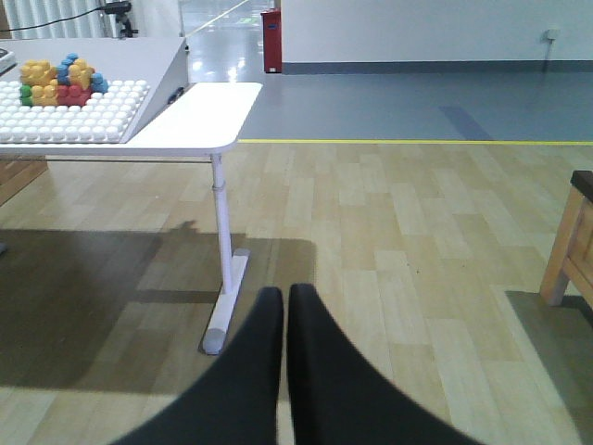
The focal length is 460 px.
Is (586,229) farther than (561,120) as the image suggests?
No

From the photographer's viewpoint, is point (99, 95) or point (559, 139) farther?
point (559, 139)

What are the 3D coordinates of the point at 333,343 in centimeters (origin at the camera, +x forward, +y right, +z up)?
(8.7, 0.9, -2.7)

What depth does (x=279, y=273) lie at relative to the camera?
1638mm

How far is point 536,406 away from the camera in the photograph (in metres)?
1.142

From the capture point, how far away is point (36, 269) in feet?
5.518

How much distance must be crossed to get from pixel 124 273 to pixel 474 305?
1203 millimetres

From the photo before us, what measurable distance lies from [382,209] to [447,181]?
497 mm

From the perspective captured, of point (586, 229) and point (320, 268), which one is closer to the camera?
point (586, 229)

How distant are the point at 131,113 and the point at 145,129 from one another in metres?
0.048

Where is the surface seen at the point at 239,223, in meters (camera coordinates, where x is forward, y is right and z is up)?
(1.973, -0.199, -0.089)

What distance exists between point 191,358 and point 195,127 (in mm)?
654

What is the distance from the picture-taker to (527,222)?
1.941 m

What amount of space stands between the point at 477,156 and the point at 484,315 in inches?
56.18

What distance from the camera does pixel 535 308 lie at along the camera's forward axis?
1.459 m

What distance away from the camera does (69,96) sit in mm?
1082

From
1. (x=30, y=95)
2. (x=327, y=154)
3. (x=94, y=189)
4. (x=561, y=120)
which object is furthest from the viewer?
(x=561, y=120)

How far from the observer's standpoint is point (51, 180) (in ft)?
7.785

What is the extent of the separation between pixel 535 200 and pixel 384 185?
678 millimetres

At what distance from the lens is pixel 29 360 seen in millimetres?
1301

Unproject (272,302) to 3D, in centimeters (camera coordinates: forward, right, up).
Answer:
(10.5, -0.3, -2.3)

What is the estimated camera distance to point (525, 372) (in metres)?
1.234

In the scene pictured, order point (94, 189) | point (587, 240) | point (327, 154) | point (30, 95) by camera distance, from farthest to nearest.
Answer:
point (327, 154) → point (94, 189) → point (587, 240) → point (30, 95)
